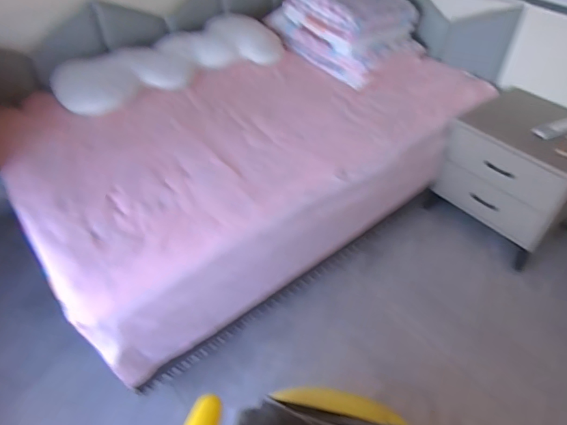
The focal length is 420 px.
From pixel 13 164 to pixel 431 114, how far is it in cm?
136.4

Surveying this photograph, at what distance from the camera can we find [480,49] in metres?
1.560

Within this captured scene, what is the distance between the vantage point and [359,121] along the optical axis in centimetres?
146.6

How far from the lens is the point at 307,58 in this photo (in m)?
1.707

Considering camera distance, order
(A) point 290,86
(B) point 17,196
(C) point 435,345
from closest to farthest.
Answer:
(B) point 17,196 < (C) point 435,345 < (A) point 290,86

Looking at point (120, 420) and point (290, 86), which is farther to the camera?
point (290, 86)

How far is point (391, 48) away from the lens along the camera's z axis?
5.210 feet

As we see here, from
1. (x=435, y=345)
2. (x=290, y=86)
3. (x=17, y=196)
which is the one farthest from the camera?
(x=290, y=86)

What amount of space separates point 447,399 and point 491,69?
1165mm

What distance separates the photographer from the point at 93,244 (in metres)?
1.142

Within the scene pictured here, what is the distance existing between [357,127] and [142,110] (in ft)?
2.428

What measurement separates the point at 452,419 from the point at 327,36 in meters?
1.380

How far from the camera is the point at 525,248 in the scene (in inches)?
57.00

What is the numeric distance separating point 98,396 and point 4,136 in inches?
33.67

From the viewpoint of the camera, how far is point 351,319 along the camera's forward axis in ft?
4.680

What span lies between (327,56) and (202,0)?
535mm

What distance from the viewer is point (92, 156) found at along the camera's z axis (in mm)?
1304

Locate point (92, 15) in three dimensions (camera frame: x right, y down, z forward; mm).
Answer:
(-671, -691, 1535)

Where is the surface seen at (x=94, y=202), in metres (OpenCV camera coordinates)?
(-0.537, -0.027, 1.211)

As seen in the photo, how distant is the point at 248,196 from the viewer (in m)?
1.284

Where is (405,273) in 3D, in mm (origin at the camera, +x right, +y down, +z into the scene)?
(452, 227, 1550)

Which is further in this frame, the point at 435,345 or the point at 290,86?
the point at 290,86

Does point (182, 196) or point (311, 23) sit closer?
point (182, 196)
